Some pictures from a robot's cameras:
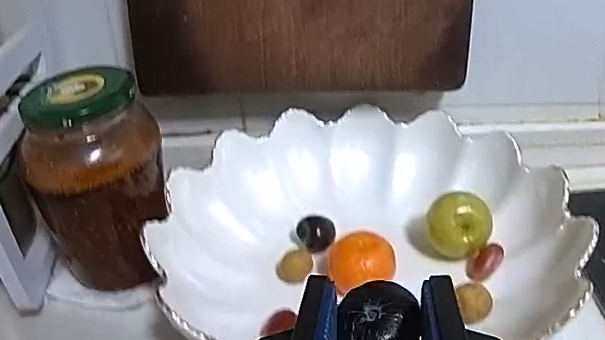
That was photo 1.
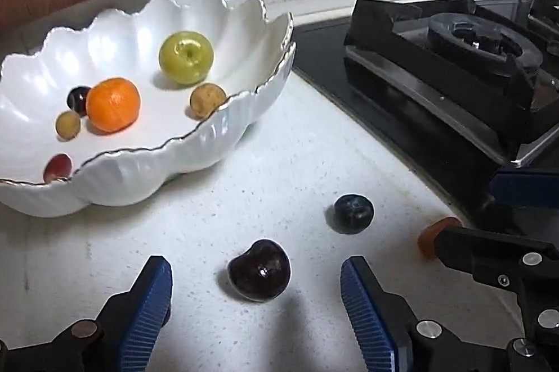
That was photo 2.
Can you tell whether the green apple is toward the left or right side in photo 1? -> right
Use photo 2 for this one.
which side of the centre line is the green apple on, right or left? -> left
